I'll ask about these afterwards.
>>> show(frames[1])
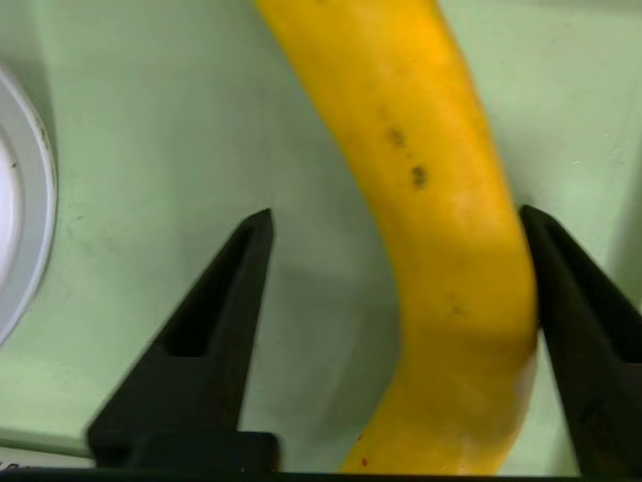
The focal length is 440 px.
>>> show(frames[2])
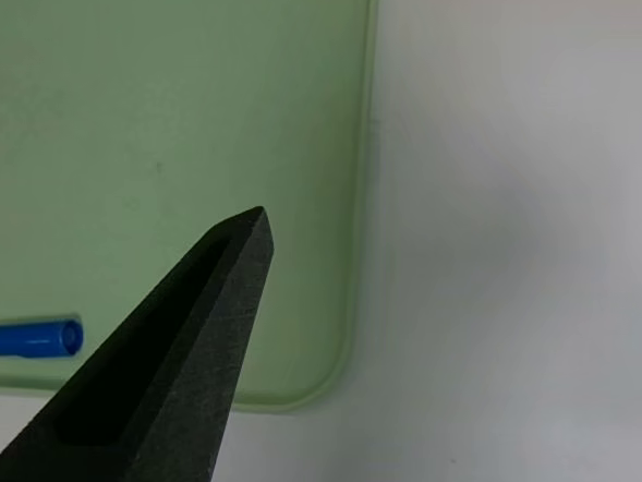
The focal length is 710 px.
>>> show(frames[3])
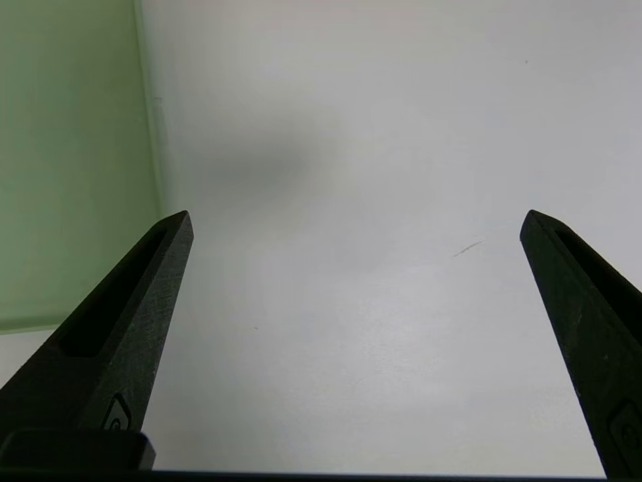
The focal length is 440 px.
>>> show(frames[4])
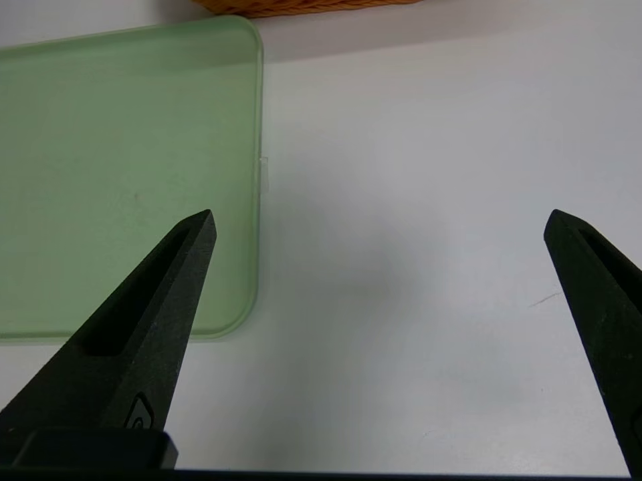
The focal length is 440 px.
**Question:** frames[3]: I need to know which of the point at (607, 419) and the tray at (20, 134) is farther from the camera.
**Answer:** The tray at (20, 134) lies farther out.

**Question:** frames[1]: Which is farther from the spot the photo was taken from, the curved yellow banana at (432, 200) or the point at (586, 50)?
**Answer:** The point at (586, 50), by depth.

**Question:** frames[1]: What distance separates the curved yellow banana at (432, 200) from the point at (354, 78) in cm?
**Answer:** About 2.9 centimetres, straight-line.

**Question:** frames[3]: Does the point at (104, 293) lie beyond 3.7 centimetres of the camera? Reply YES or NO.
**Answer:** YES

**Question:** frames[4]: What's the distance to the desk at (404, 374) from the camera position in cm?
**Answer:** Approximately 28.9 centimetres.

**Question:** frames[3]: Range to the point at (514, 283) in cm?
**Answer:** Maybe 30.7 centimetres.

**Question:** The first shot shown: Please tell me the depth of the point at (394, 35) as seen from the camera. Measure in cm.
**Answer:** About 8.3 centimetres.

